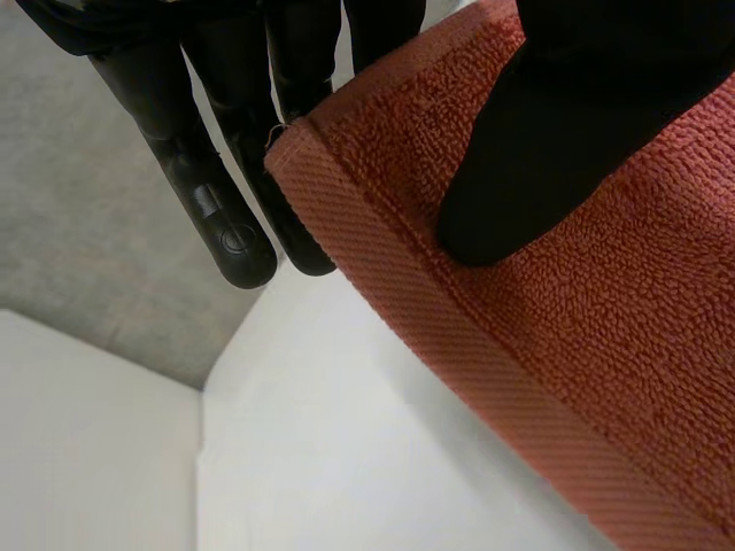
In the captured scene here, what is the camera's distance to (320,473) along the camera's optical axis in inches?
11.81

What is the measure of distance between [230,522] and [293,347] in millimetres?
161

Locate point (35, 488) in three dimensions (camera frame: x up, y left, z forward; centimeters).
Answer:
(-17.1, 27.2, 36.5)

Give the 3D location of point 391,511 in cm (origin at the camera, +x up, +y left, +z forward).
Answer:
(-12.0, -1.2, 23.2)

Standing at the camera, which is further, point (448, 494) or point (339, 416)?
point (339, 416)

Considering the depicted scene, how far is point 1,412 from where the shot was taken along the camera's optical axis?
421 millimetres

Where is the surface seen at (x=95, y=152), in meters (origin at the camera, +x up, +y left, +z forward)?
(0.153, 0.328, 0.537)

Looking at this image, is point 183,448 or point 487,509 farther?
point 183,448

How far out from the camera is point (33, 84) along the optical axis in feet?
1.64

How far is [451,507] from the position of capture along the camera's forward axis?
0.20m

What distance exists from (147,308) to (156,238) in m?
0.10

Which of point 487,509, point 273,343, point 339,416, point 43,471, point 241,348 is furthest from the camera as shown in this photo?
point 241,348

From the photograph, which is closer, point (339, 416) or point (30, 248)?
point (339, 416)

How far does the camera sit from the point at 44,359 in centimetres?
52.4

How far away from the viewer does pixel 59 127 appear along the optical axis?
20.39 inches

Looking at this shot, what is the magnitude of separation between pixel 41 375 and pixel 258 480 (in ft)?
1.02

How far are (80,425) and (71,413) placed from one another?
2.1cm

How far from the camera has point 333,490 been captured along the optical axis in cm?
27.9

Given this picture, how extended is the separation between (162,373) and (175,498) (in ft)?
0.82

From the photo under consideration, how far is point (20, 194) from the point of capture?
52.4 centimetres

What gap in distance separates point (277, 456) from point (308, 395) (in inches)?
2.10

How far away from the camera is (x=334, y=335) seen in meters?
0.39

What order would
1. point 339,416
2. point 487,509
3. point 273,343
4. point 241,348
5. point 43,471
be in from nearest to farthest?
point 487,509
point 339,416
point 43,471
point 273,343
point 241,348
